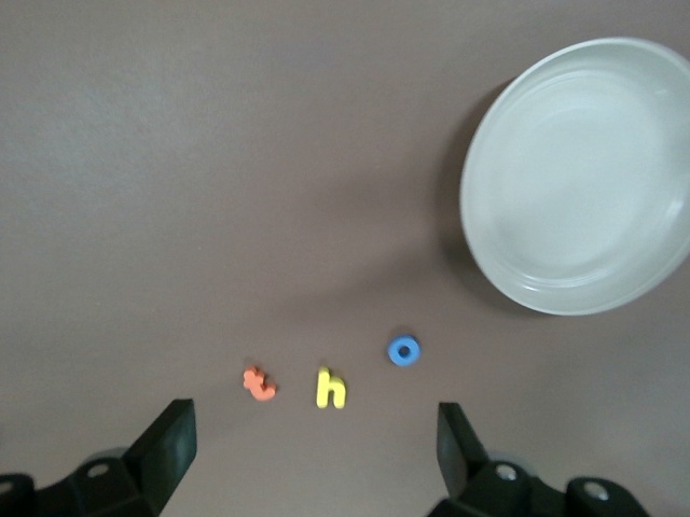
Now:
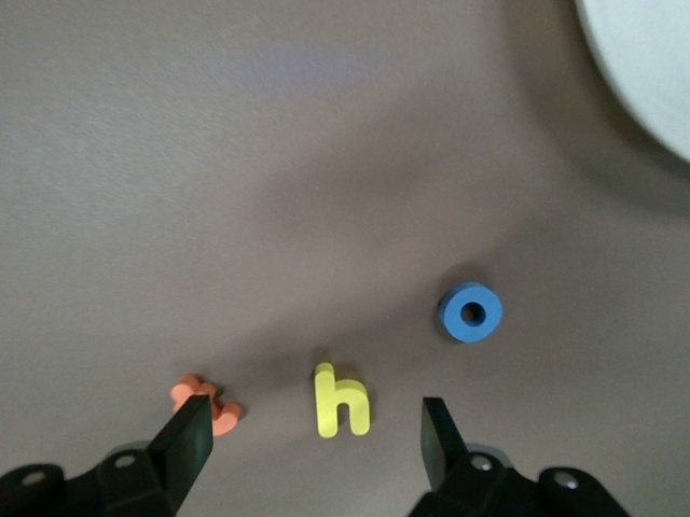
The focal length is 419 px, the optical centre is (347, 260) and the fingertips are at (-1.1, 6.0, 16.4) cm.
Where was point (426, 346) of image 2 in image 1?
[378, 364]
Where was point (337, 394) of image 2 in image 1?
[330, 385]
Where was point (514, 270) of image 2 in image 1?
[429, 332]
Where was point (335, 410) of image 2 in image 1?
[327, 393]
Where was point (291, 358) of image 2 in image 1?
[307, 362]
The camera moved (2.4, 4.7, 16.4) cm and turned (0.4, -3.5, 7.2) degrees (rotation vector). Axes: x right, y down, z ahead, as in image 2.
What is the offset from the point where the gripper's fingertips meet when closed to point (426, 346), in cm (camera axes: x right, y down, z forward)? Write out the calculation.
Match in image 1: (378, 364)
Lens distortion: small, but the shift is too small to rely on once the turn is undone
Depth by eye ≈ 18.6 cm
Right of the camera = (x − centre x) × depth ÷ focal length = (426 − 347) × 18.6 ÷ 419 = 3.5 cm
Down from the camera = (y − centre y) × depth ÷ focal length = (346 − 260) × 18.6 ÷ 419 = 3.8 cm
Offset = (right, down, depth) − fingertips = (3.5, 3.8, 18.6) − (-1.1, 6.0, 16.4) = (4.6, -2.2, 2.2) cm
Between the fingers? no
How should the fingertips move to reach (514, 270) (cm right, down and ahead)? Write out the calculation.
Match in image 1: (429, 332)
Lens distortion: small
With the camera's turn undone = (429, 332) rotated by (-0.4, 3.5, -7.2) degrees = (465, 323)
Disparity in y = 323 − 270 = 53 px
Pixels from centre = 323 − 260 = 63 px
Depth = (focal length × move down − pixels from centre × move ahead) ÷ disparity = (419 × 4.7 − 63 × 16.4) ÷ 53 = (1969.3 − 1033.2) ÷ 53 = 936.1 ÷ 53 = 17.7 cm
Right of the camera = (x − centre x) × depth ÷ focal length = (514 − 347) × 17.7 ÷ 419 = 7.1 cm
Down from the camera = (y − centre y) × depth ÷ focal length = (270 − 260) × 17.7 ÷ 419 = 0.4 cm
Offset = (right, down, depth) − fingertips = (7.1, 0.4, 17.7) − (-1.1, 6.0, 16.4) = (8.2, -5.6, 1.3) cm
Between the fingers? no
